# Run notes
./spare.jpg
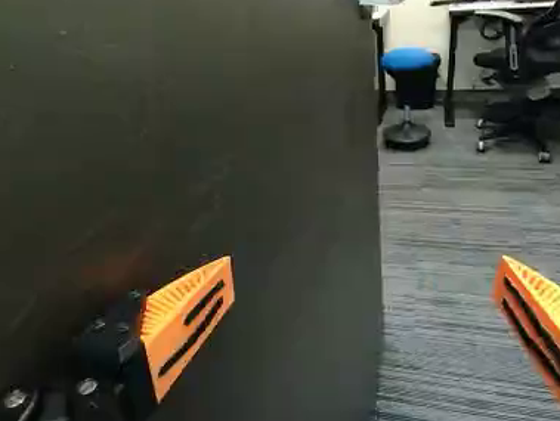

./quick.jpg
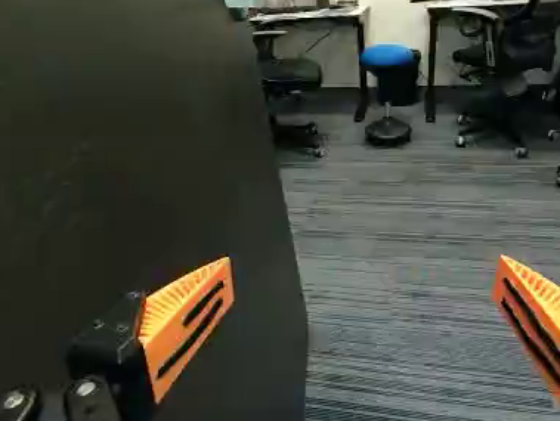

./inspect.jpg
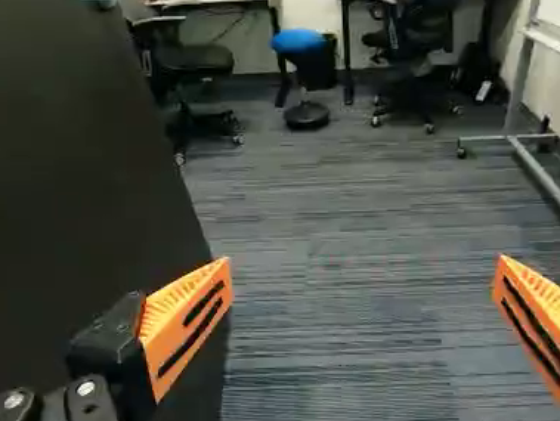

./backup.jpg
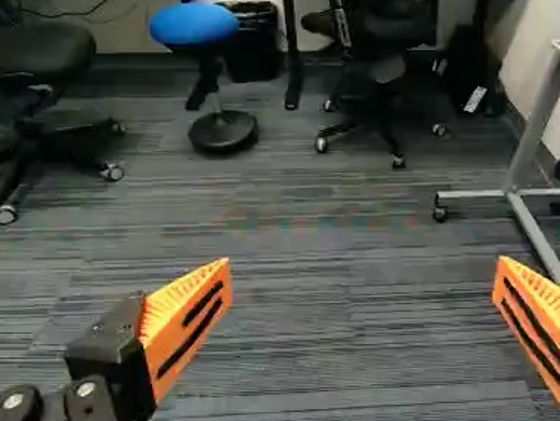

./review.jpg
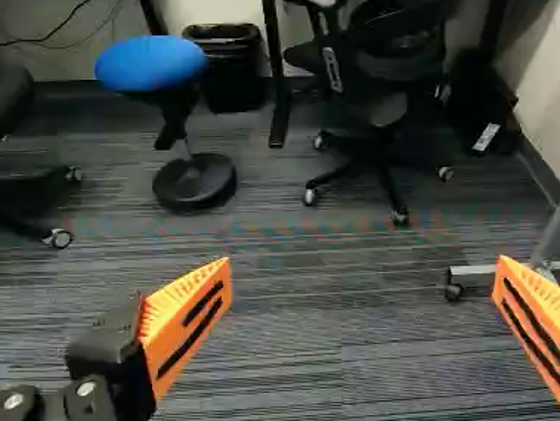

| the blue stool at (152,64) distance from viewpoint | 109 cm. |
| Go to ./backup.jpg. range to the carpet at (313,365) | 97 cm. |
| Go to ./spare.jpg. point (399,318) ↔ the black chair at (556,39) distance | 166 cm. |
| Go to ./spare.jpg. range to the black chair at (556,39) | 151 cm. |
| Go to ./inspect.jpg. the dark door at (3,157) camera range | 48 cm. |
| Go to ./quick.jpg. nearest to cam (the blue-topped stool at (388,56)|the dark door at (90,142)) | The dark door. |
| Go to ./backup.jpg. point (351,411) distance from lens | 88 cm. |
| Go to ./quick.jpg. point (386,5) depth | 254 cm. |
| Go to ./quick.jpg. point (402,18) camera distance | 255 cm. |
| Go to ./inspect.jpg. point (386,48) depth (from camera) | 206 cm. |
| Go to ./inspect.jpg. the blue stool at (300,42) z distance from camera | 199 cm. |
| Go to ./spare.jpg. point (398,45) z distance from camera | 267 cm. |
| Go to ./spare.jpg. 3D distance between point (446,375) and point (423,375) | 7 cm. |
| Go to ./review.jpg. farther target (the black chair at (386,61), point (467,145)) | Point (467,145). |
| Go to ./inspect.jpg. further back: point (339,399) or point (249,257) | Point (249,257). |
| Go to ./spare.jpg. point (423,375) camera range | 99 cm. |
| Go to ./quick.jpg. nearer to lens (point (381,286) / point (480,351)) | Point (480,351). |
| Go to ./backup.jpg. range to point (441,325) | 98 cm. |
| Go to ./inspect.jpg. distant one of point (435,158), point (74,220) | Point (435,158). |
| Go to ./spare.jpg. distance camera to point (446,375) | 97 cm. |
